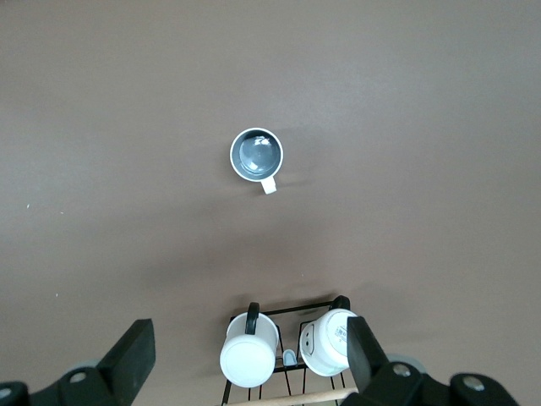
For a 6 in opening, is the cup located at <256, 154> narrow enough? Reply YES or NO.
YES
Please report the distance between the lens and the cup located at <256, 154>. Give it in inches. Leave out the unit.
23.0
